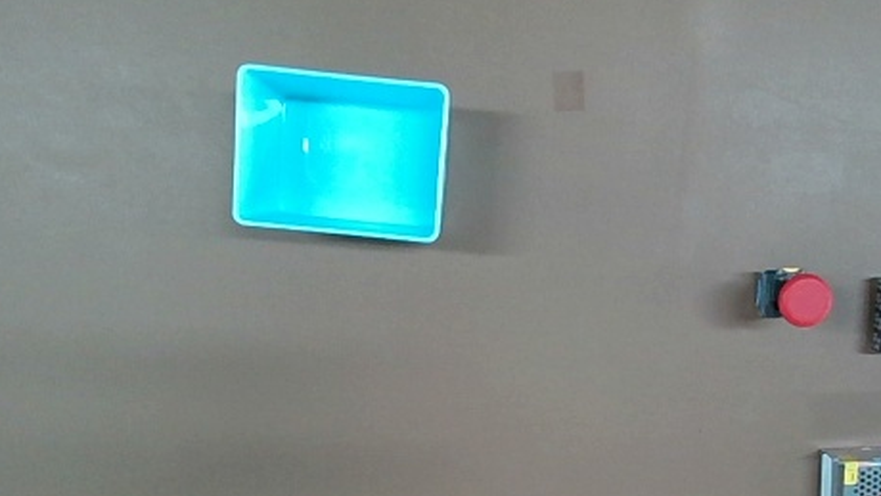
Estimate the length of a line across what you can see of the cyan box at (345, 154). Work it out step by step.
Physical size ≈ 15.1 cm
Edges: (235, 143), (445, 164)
Apparent size = sqrt((445 - 235)^2 + (164 - 143)^2) = 211 px
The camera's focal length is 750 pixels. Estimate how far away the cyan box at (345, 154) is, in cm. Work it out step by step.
Depth = focal length * physical size / apparent size = 750 * 15.1 / 211 = 53.7 cm
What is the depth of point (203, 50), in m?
0.562
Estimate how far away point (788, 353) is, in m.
0.617
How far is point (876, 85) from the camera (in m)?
0.584
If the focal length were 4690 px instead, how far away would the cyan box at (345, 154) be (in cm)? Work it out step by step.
Depth = focal length * physical size / apparent size = 4690 * 15.1 / 211 = 335.6 cm
